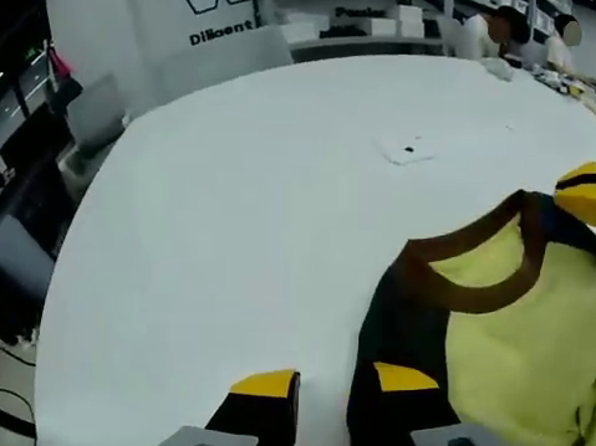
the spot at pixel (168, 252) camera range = 8.7 inches
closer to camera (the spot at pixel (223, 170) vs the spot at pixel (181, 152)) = the spot at pixel (223, 170)
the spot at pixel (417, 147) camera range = 10.9 inches
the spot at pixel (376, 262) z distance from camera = 7.0 inches
